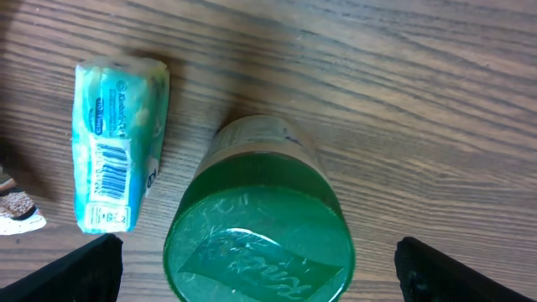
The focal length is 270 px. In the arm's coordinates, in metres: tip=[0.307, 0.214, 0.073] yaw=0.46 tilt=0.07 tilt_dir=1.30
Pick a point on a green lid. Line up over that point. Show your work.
Green lid: pixel (256, 243)
Going straight down, the gripper lands at: (265, 249)
Gap right in the picture ~ -0.004 m
Gap up in the picture ~ 0.006 m
Picture right, in the arm's axes = (cos(yaw), sin(yaw)) = (cos(0.46), sin(0.46)) = (0.896, 0.444)
Picture up, in the arm's axes = (-sin(yaw), cos(yaw)) = (-0.444, 0.896)
Move = gap right * picture right + gap up * picture up = -0.004 * (0.896, 0.444) + 0.006 * (-0.444, 0.896) = (-0.006, 0.004) m
Target = tip + move = (0.307, 0.214) + (-0.006, 0.004) = (0.301, 0.218) m
Distance to move = sqrt((-0.006)**2 + 0.004**2) = 0.007 m
Lined up before moving (within 0.02 m)? 0.007 < 0.02, so yes
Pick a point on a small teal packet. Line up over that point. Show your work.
Small teal packet: pixel (112, 168)
Going straight down, the gripper lands at: (265, 249)
Gap right in the picture ~ -0.064 m
Gap up in the picture ~ 0.017 m
Picture right, in the arm's axes = (cos(yaw), sin(yaw)) = (cos(0.46), sin(0.46)) = (0.896, 0.444)
Picture up, in the arm's axes = (-sin(yaw), cos(yaw)) = (-0.444, 0.896)
Move = gap right * picture right + gap up * picture up = -0.064 * (0.896, 0.444) + 0.017 * (-0.444, 0.896) = (-0.065, -0.013) m
Target = tip + move = (0.307, 0.214) + (-0.065, -0.013) = (0.242, 0.201) m
Distance to move = sqrt((-0.065)**2 + (-0.013)**2) = 0.066 m
Lined up before moving (within 0.02 m)? 0.066 >= 0.02, so no
